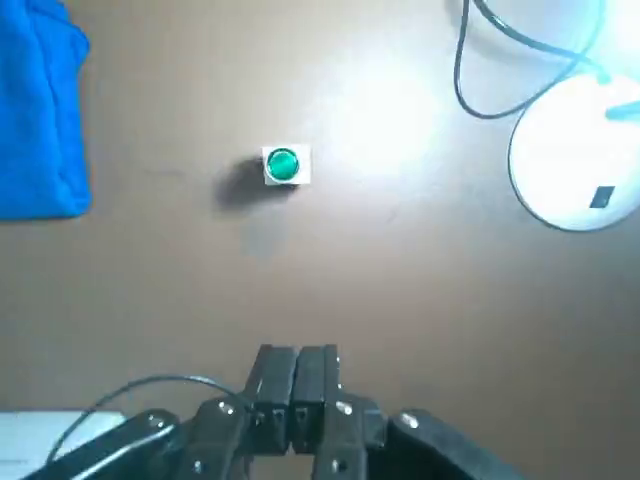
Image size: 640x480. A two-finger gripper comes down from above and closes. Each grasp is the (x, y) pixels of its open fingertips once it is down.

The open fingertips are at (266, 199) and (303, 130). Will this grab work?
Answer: Yes

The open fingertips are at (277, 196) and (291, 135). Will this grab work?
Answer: Yes

